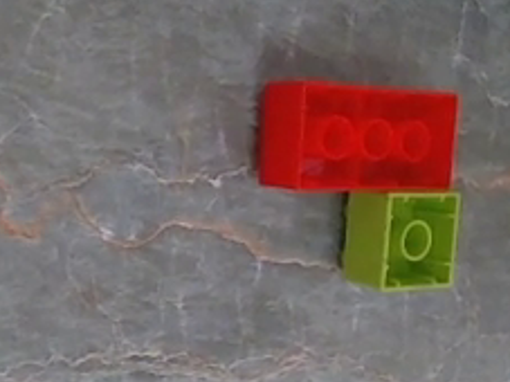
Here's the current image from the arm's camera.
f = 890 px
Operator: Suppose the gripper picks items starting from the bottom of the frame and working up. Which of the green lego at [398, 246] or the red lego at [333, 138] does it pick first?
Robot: the green lego
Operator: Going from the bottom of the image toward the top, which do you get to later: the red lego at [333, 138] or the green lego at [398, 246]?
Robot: the red lego
